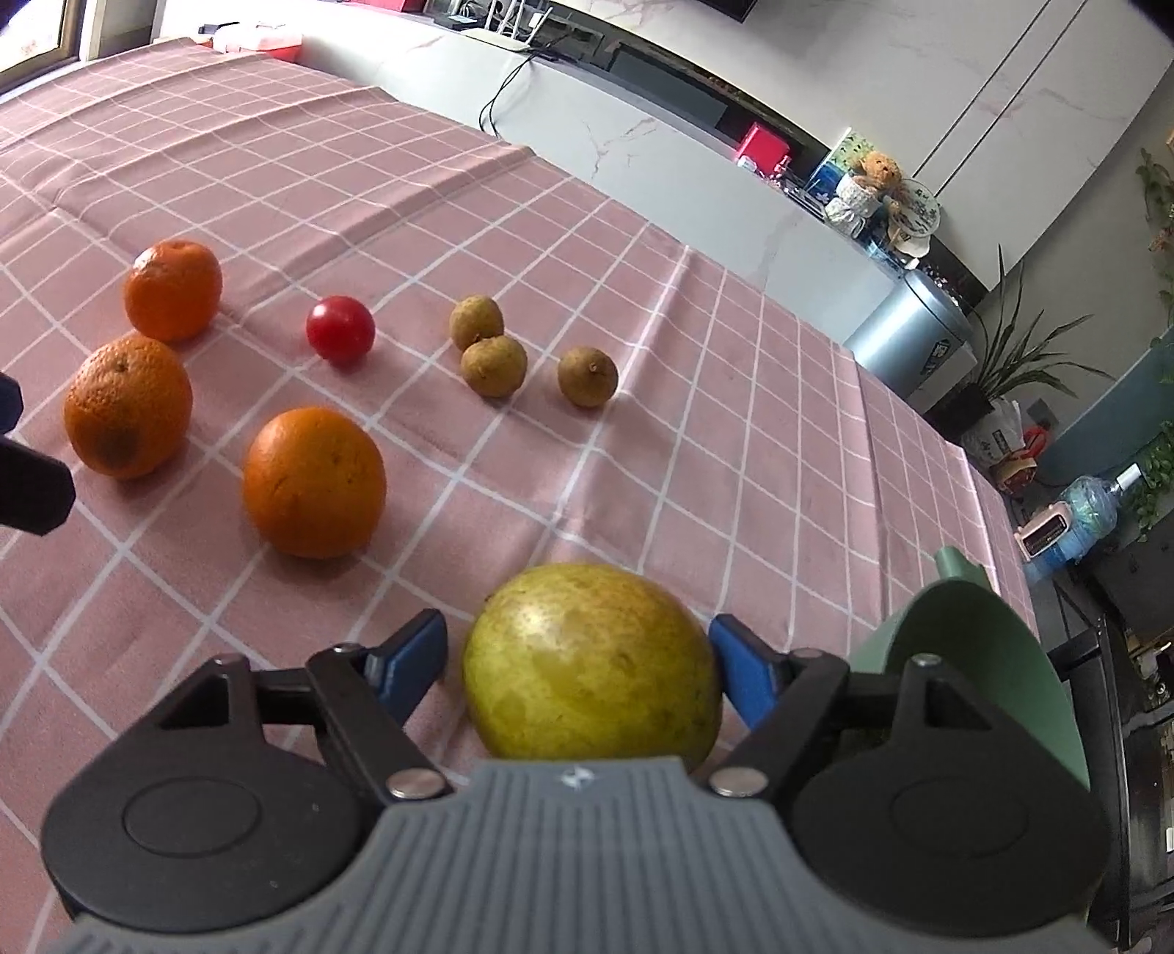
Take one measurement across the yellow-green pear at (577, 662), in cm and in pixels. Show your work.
Physical size ≈ 5.7 cm
Opposite edges: (462, 658), (715, 668)
Size in pixels = √((715 - 462)² + (668 - 658)²) = 253 px
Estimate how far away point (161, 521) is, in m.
0.140
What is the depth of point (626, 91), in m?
1.372
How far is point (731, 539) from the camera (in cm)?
24.5
